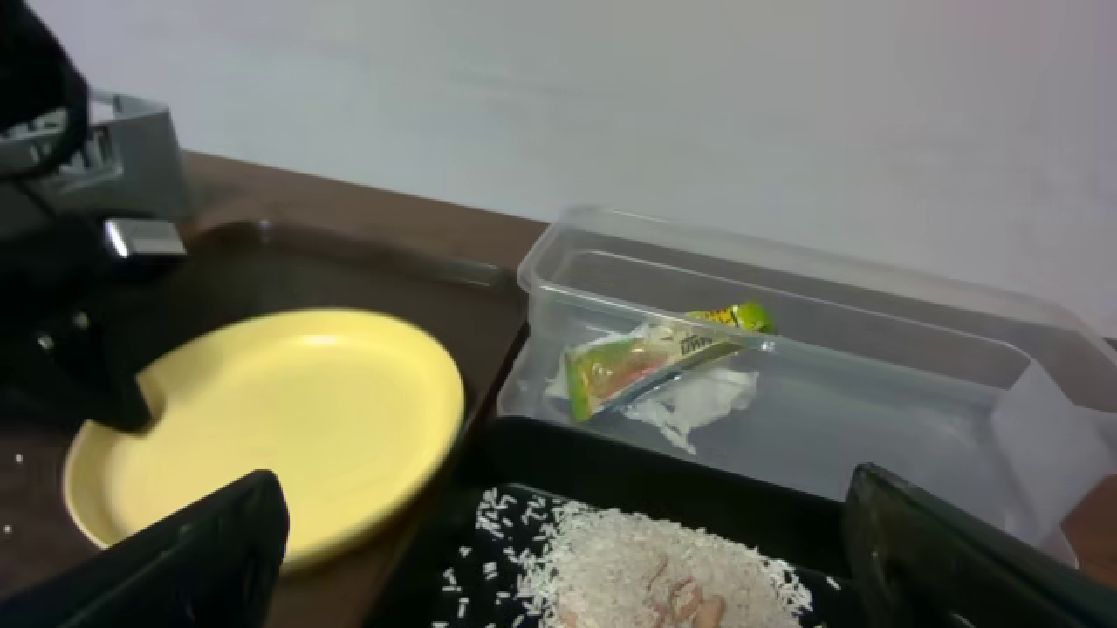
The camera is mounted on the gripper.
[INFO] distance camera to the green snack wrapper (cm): 35.4
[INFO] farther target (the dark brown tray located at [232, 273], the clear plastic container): dark brown tray
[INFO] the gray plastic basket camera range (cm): 47.4
